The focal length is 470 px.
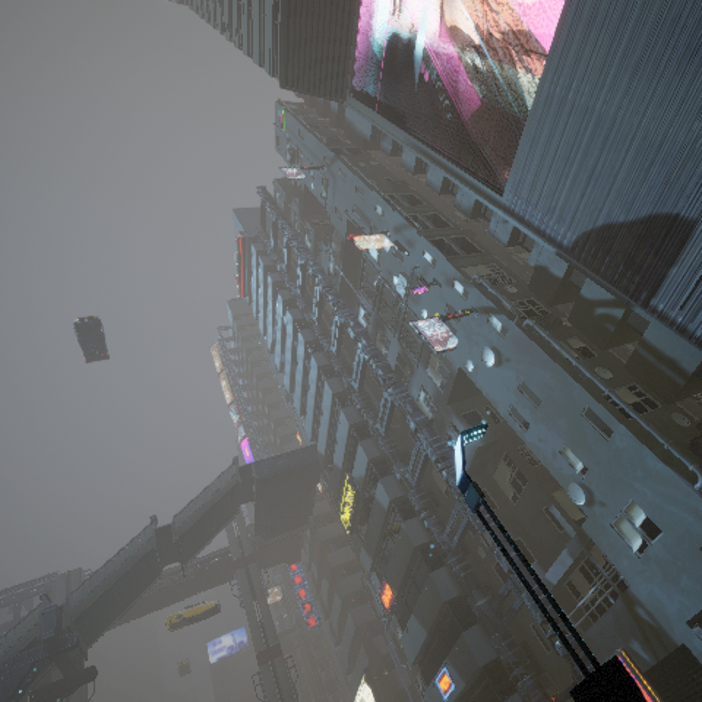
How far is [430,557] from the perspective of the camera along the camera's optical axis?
26450 mm

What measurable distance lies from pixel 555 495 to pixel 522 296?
9.74m

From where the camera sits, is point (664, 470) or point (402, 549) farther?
point (402, 549)

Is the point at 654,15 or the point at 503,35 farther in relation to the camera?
the point at 503,35

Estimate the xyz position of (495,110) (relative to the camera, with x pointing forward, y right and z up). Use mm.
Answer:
(35557, 11704, 19509)

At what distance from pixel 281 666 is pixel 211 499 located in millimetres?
18396

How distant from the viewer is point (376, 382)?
113ft

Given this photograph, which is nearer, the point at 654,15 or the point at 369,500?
the point at 654,15

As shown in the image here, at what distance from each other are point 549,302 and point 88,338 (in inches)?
1319

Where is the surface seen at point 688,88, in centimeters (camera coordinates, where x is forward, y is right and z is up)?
(1026, 820, 638)

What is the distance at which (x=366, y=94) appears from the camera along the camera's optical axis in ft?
95.5

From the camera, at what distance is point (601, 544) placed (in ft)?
58.6

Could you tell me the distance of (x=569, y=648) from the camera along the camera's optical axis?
21.5 feet

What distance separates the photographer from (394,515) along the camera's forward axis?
28.8m

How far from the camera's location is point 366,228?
30.9 meters

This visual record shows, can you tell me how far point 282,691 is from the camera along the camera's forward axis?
4381cm

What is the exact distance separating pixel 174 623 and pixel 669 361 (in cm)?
4475

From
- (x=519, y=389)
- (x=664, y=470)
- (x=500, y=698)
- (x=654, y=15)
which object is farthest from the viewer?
(x=500, y=698)

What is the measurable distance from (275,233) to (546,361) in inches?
1284

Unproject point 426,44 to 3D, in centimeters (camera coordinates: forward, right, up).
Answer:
(4336, 748, 3029)

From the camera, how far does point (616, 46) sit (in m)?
11.6

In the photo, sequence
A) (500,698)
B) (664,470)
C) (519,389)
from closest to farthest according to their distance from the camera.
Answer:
(664,470) < (519,389) < (500,698)

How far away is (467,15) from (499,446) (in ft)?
119
